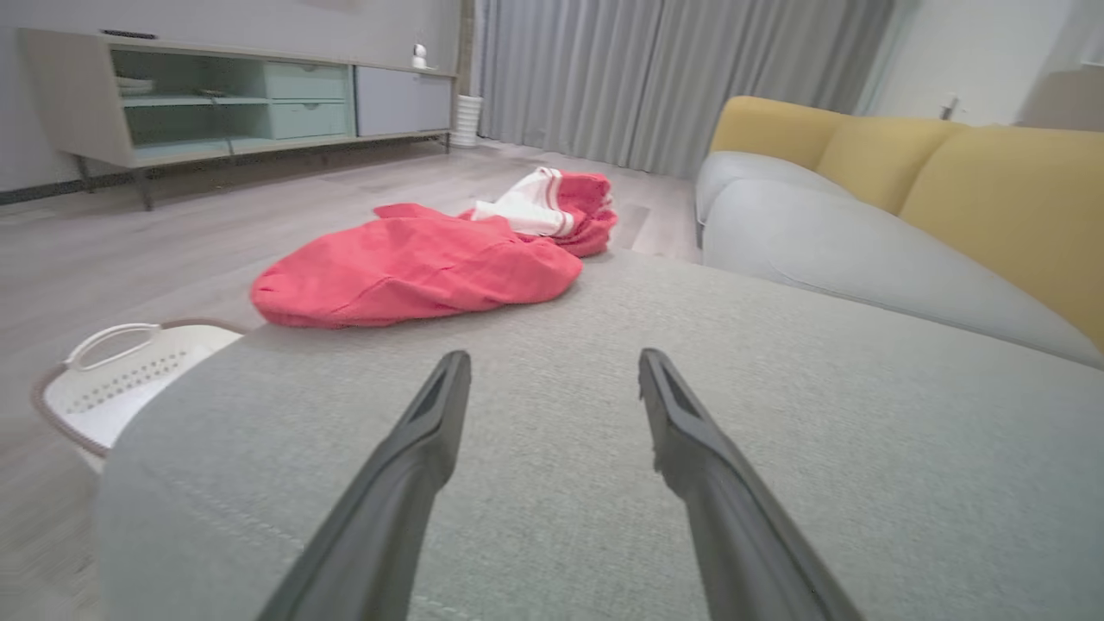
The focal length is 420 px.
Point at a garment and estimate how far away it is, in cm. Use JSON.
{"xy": [423, 264], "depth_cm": 30.9}
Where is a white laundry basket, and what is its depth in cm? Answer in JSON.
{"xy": [90, 395], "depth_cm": 53.3}
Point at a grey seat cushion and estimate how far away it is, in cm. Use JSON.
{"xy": [803, 238], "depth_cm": 79.8}
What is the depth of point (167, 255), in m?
1.095
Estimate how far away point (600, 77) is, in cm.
343.0
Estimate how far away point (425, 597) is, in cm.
17.5
